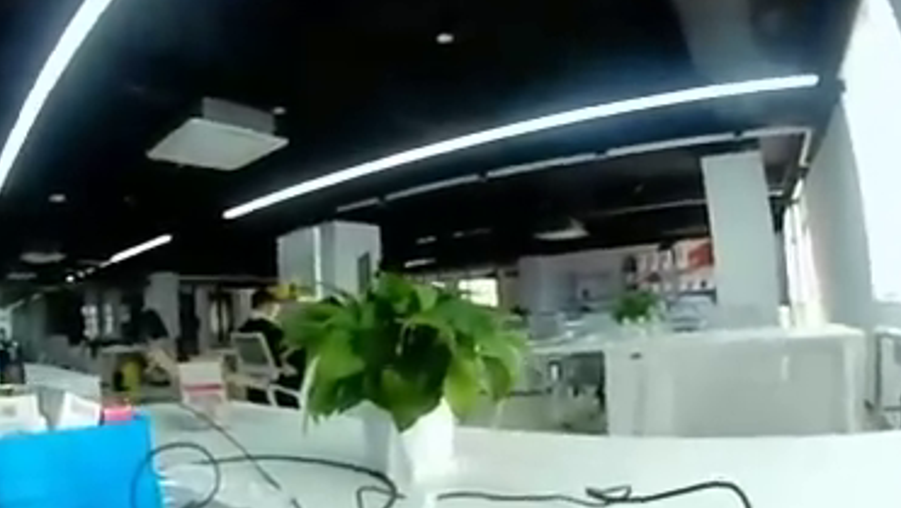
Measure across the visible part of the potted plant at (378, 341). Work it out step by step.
Actual size ≈ 26.1 cm
Edges: (323, 299), (469, 412)
Size in the image = √((469 − 323)² + (412 − 299)²) = 185 px
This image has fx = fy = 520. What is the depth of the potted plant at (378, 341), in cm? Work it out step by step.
Distance from the camera = focal length × actual size ÷ size in the image = 520 × 26.1 ÷ 185 = 73.4 cm
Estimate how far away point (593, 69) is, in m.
3.197
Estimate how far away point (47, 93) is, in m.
2.396
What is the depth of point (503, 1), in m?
2.526
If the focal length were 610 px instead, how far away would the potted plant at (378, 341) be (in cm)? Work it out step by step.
Distance from the camera = focal length × actual size ÷ size in the image = 610 × 26.1 ÷ 185 = 86.1 cm
